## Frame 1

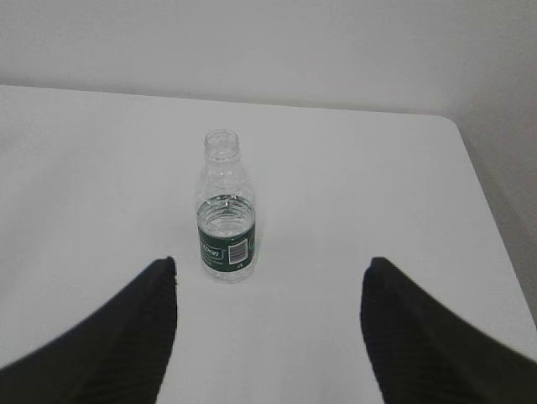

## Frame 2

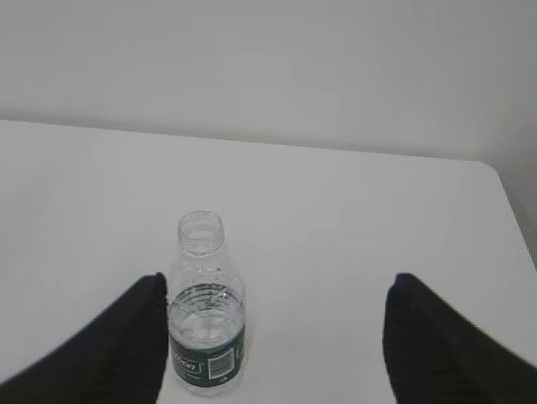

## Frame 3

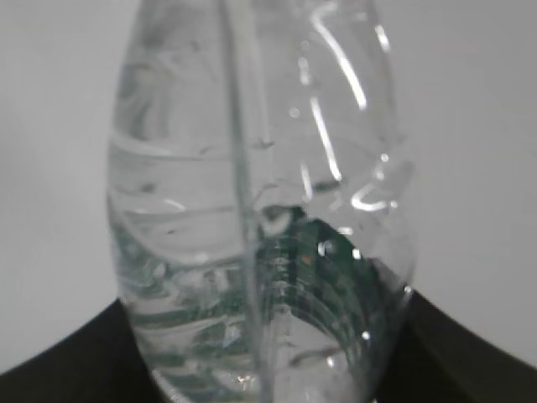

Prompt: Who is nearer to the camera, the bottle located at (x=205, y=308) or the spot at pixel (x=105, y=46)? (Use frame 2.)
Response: bottle located at (x=205, y=308)

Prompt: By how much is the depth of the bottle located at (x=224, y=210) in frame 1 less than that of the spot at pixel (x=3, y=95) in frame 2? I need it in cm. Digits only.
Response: 30.3

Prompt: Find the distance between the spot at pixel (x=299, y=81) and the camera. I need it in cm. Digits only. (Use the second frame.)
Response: 61.2

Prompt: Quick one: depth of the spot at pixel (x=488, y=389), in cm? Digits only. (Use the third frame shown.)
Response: 6.1

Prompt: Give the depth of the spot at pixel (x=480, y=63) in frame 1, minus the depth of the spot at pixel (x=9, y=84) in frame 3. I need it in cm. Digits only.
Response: 29.5

